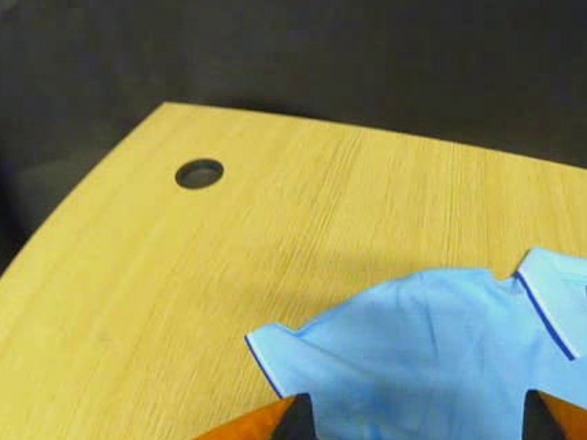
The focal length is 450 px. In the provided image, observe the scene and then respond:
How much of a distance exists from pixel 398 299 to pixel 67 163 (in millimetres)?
521

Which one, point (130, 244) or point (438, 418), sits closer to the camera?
point (438, 418)

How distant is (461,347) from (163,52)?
52.4cm

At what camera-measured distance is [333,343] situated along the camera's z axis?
1.052 ft

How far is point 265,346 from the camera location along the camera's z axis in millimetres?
322

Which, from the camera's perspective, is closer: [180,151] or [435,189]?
[435,189]

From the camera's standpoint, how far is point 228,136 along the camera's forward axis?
554 millimetres

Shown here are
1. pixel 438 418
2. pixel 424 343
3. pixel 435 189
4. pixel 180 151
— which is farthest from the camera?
pixel 180 151

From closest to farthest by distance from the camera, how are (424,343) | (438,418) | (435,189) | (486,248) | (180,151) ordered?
(438,418)
(424,343)
(486,248)
(435,189)
(180,151)

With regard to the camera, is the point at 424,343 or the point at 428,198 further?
the point at 428,198

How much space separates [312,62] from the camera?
487 millimetres

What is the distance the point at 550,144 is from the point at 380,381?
1.263 feet

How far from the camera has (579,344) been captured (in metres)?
0.283

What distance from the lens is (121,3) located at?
47.3 cm

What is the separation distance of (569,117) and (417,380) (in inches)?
14.64

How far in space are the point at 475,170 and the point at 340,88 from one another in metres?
0.197

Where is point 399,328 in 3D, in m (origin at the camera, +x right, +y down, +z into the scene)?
(0.079, 0.096, 0.323)

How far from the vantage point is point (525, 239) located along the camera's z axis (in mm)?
391

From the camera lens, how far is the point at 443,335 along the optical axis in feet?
1.013

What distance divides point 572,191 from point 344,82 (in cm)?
31.3

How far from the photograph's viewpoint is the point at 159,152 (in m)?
0.535

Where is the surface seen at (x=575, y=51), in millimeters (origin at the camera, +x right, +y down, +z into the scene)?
(268, -199, 342)

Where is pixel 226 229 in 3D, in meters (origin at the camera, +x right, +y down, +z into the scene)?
(-0.066, 0.010, 0.426)
